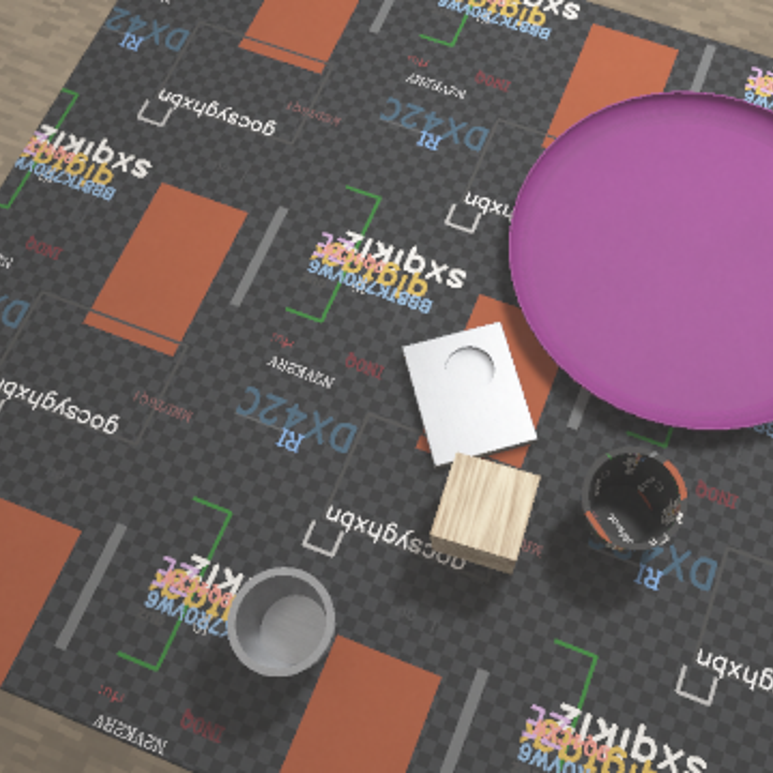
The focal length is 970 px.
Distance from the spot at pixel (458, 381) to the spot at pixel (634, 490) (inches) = 5.8 inches
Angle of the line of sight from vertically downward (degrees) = 20°
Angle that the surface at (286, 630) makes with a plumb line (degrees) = 90°
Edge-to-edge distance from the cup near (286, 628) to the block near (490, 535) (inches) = 2.9 inches
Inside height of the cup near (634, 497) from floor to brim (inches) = 2.0 inches
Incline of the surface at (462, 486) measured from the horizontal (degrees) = 0°
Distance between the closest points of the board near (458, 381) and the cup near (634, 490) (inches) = 2.0 inches
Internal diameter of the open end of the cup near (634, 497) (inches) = 2.3 inches
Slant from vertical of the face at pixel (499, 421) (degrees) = 90°
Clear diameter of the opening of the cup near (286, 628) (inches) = 2.2 inches
